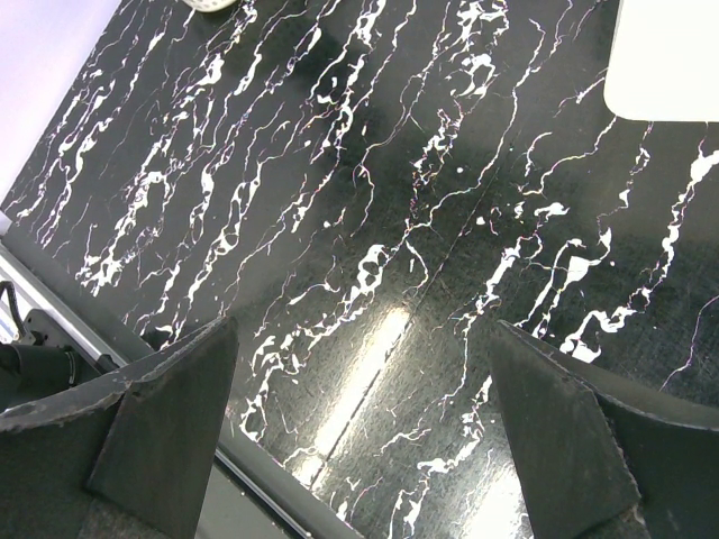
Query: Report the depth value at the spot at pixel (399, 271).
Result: 36.7cm
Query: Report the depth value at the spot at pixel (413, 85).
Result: 40.2cm
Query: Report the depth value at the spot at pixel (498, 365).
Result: 13.8cm
